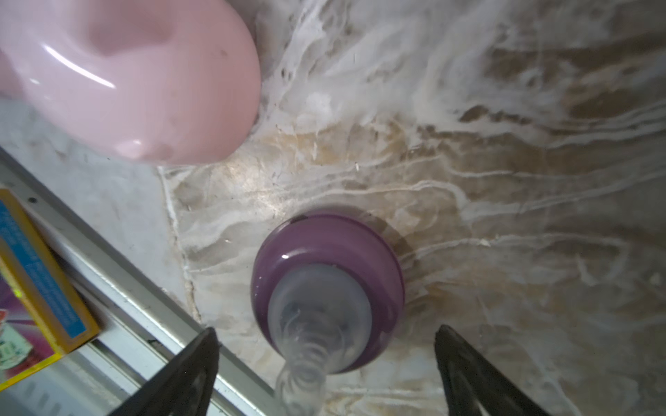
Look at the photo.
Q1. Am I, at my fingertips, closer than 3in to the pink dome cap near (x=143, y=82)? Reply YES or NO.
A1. NO.

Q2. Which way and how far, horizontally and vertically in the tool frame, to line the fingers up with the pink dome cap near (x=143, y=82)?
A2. Left: 1.9in / up: 3.5in.

